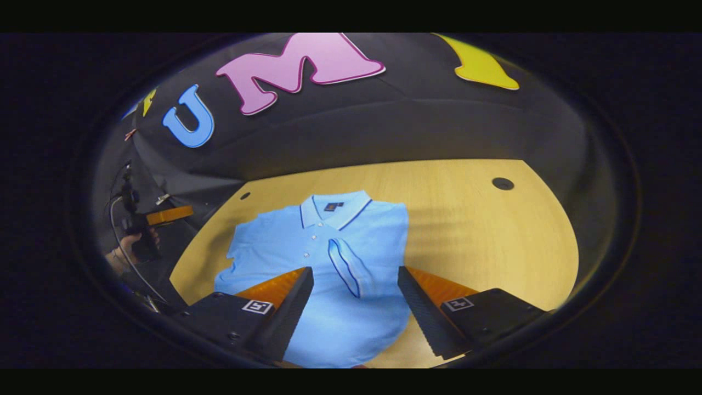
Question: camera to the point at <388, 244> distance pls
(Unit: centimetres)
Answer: It's about 29.7 cm away.

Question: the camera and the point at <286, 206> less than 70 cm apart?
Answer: yes

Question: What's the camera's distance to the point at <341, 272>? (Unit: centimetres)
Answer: Close to 26.9 cm.

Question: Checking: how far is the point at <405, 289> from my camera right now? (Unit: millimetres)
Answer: Looks like 121 mm.

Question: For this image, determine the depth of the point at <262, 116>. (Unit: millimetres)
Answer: Roughly 395 mm.

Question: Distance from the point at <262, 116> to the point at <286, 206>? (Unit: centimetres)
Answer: They're about 31.7 cm apart.

